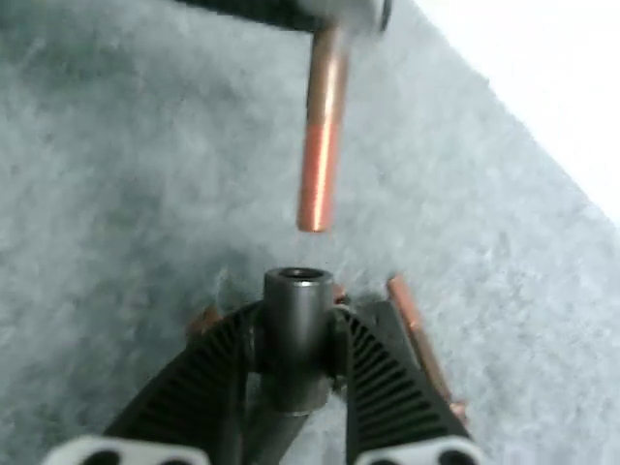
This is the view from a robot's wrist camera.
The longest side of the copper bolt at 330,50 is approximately 0.05 metres.
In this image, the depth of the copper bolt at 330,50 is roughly 0.11 metres.
